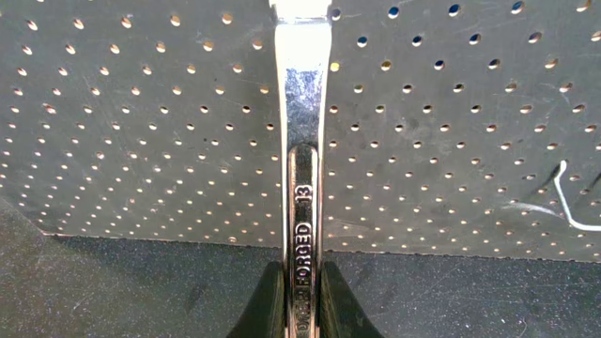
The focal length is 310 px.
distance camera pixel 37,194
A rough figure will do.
27 centimetres
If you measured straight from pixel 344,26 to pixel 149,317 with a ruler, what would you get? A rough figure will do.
27 centimetres
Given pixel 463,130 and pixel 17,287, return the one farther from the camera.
pixel 17,287
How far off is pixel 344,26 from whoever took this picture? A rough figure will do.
14 centimetres
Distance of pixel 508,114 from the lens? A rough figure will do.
17 centimetres
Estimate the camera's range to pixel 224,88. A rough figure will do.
17 centimetres
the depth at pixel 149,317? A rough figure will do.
26 centimetres
